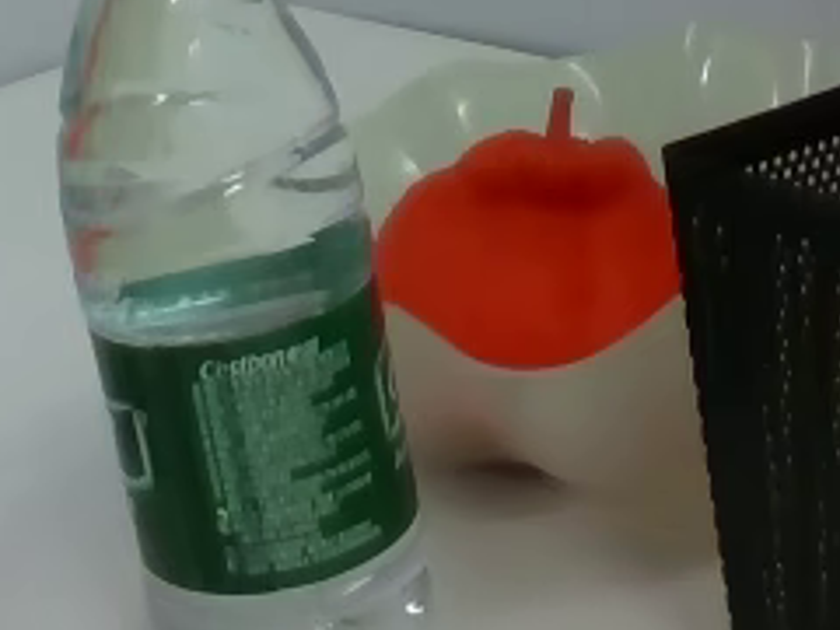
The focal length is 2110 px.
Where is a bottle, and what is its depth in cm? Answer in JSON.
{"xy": [208, 180], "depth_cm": 39.9}
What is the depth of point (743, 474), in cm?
37.5
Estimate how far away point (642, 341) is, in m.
0.429
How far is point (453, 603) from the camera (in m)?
0.454
